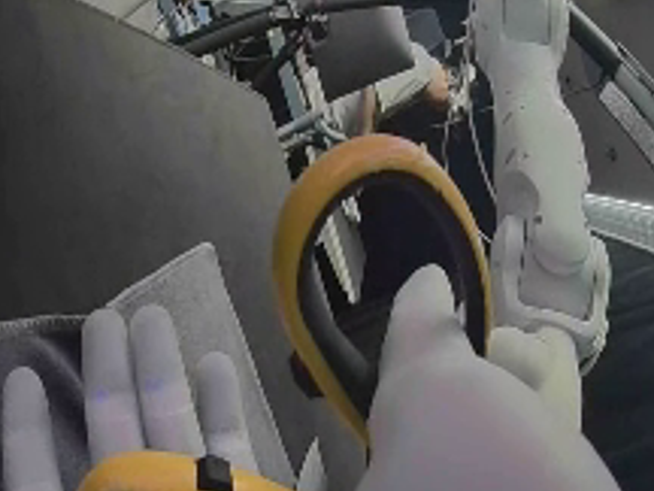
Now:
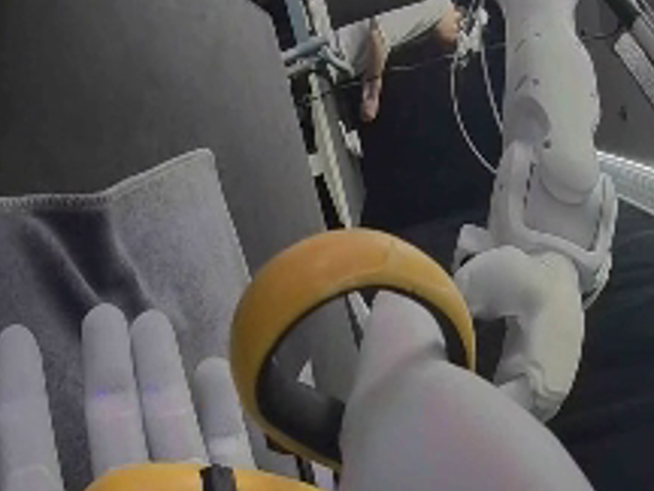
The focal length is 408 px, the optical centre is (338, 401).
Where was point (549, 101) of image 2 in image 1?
[538, 174]
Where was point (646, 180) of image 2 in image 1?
[638, 217]
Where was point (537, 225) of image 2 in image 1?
[532, 301]
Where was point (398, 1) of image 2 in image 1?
[388, 70]
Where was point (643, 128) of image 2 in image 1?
[632, 168]
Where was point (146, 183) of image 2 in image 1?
[150, 287]
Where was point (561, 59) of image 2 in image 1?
[548, 127]
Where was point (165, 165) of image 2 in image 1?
[168, 266]
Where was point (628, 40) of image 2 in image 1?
[612, 89]
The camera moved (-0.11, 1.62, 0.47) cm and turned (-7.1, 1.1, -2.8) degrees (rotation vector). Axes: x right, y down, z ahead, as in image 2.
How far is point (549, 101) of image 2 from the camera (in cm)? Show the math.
In image 1: (538, 174)
Lens distortion: too large to triangulate
Estimated depth ~ 25.6 cm
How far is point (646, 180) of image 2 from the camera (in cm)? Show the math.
In image 1: (638, 217)
Lens distortion: too large to triangulate
Estimated depth ~ 162.1 cm
